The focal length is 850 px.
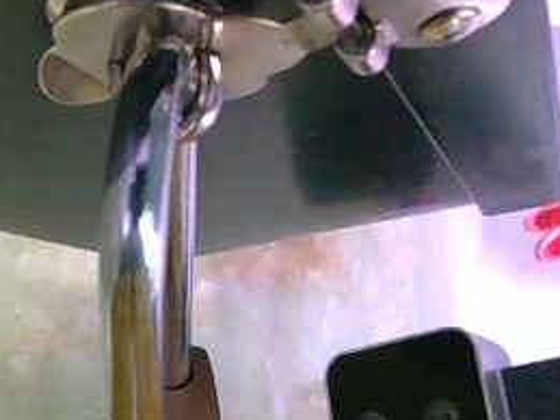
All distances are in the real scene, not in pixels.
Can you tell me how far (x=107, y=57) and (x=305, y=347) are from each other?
295 millimetres

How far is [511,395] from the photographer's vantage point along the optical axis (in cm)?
21.6

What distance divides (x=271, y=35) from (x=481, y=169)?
68 mm

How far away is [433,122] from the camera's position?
115 mm

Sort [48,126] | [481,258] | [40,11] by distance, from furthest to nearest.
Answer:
[481,258]
[48,126]
[40,11]

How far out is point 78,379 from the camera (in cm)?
18.8

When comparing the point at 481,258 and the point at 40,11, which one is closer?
the point at 40,11

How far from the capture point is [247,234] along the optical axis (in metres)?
0.166

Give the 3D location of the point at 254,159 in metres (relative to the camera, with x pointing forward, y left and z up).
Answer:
(0.122, 0.004, 0.007)

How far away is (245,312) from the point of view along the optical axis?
293 millimetres

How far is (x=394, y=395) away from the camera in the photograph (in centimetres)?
22.0

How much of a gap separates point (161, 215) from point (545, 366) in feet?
0.548

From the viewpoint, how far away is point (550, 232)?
0.694 metres

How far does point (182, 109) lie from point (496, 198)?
0.315 ft

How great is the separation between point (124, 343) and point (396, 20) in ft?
0.119

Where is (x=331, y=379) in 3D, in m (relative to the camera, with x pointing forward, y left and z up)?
(0.226, -0.013, -0.044)

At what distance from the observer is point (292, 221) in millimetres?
160

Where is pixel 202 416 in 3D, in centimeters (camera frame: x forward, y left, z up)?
(8.9, 0.8, -2.1)

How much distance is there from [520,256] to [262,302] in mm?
429

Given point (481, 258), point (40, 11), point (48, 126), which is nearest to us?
point (40, 11)

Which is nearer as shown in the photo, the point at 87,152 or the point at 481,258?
the point at 87,152

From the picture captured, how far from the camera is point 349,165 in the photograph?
0.130 meters
